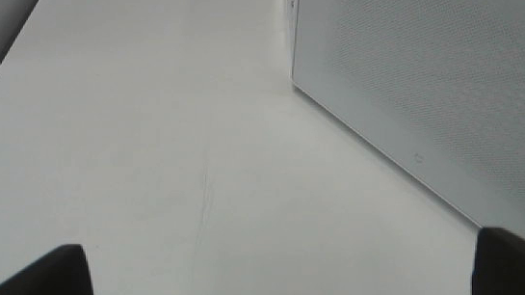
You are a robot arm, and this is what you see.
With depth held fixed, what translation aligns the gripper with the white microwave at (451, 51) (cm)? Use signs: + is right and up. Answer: [13.0, 1.6]
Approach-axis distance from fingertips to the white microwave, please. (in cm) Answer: 26.3
